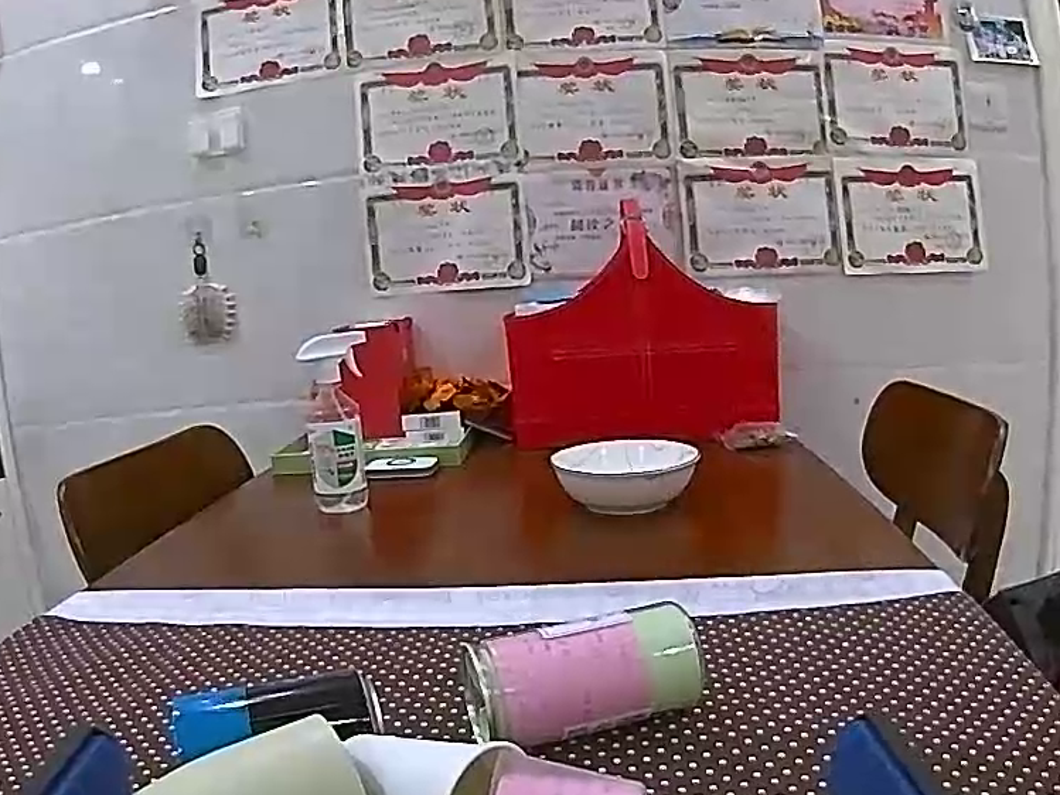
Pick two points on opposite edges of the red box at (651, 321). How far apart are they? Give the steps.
Real size ≈ 41.4 cm
Edge pixels: (506, 330), (777, 315)
Apparent size = √((777 - 506)² + (330 - 315)²) = 271 px
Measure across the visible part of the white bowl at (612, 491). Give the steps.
Real size ≈ 14.9 cm
Edge pixels: (556, 476), (692, 476)
Apparent size = 692 - 556 = 136 px
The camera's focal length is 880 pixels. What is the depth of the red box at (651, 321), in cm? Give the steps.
Depth = focal length · real size / apparent size = 880 · 41.4 / 271 = 134.4 cm
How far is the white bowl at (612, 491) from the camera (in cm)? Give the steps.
Depth = focal length · real size / apparent size = 880 · 14.9 / 136 = 96.4 cm
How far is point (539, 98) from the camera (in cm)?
139.2
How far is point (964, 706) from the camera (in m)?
0.474
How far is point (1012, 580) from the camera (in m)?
1.486
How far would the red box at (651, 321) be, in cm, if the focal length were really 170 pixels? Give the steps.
Depth = focal length · real size / apparent size = 170 · 41.4 / 271 = 26.0 cm
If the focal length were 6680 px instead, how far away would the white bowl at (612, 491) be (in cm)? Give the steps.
Depth = focal length · real size / apparent size = 6680 · 14.9 / 136 = 731.9 cm
